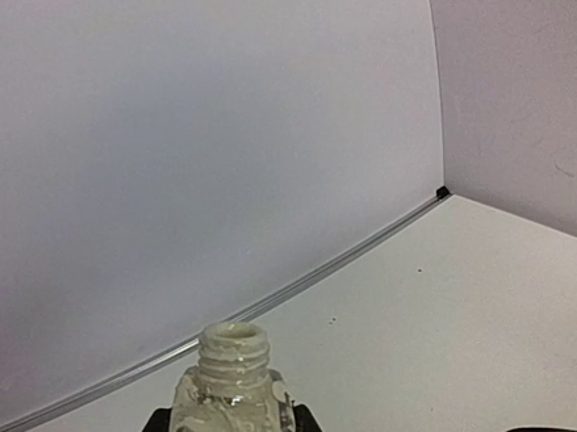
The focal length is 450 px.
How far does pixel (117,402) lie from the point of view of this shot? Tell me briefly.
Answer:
Maybe 59.9 centimeters.
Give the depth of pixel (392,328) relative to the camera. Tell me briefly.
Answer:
Estimated at 65.9 centimeters.
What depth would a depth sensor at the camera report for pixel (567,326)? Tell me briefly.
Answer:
Approximately 57.4 centimeters.
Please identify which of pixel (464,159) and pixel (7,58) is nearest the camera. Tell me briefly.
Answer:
Closer: pixel (7,58)
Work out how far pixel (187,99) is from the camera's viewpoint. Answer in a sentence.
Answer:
It's about 60.5 centimeters away.
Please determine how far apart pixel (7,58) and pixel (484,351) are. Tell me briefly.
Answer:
Just about 74.3 centimeters.
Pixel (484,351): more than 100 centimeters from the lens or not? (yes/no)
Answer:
no
